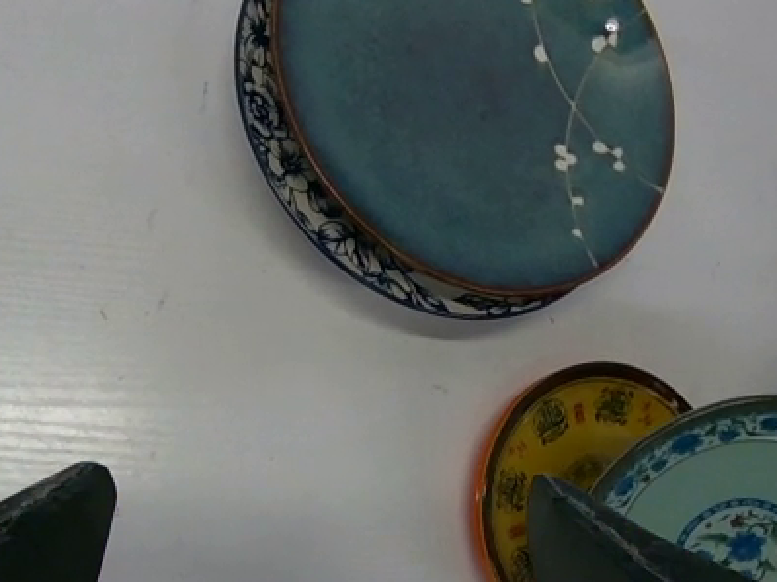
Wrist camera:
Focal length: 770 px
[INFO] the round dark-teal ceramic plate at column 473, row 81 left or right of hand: right
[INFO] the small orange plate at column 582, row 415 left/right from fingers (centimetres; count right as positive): +12.9
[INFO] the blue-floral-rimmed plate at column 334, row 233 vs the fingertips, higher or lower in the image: higher
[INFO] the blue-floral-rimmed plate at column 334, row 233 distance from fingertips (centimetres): 20.9
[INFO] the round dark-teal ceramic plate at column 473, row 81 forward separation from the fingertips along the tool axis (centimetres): 27.8
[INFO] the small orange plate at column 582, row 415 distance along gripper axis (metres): 0.169
